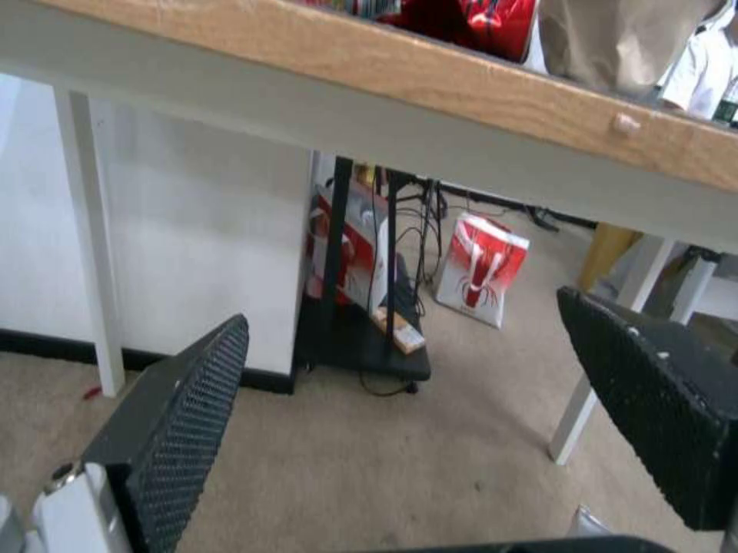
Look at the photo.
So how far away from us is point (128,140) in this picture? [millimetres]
777 mm.
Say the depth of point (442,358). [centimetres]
132.7 cm.
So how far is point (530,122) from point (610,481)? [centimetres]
117.5 cm.
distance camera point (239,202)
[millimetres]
844 mm.
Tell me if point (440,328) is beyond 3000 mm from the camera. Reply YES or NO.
NO.
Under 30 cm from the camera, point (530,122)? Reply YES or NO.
YES.
